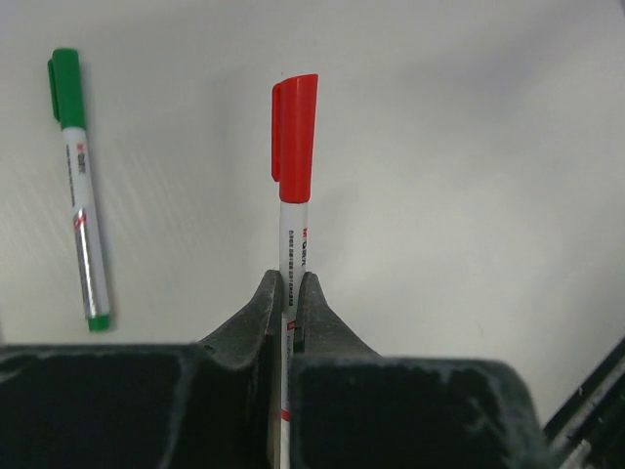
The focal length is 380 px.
> So how far away from us is the green-capped pen at [78, 186] in this picture? Answer in centimeters.
18.5
> If I'm looking through this camera, how far away is the red cap at [295, 137]? Answer in centimeters.
12.6
> The spot at pixel [527, 452] or the silver-grey pen at [294, 234], which one's closer?
spot at pixel [527, 452]
